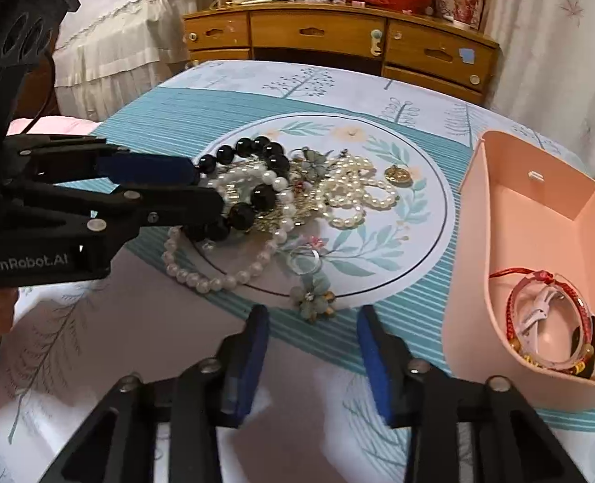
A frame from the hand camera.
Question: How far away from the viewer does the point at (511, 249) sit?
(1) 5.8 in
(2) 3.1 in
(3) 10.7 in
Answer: 1

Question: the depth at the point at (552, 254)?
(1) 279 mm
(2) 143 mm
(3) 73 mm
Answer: 2

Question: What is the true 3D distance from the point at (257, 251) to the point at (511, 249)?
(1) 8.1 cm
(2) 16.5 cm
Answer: 2

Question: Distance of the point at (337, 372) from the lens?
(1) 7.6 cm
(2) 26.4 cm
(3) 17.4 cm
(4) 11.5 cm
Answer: 4

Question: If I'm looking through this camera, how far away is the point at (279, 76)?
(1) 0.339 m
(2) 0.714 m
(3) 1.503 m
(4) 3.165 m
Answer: 1

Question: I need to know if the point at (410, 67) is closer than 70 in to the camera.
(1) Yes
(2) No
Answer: 1

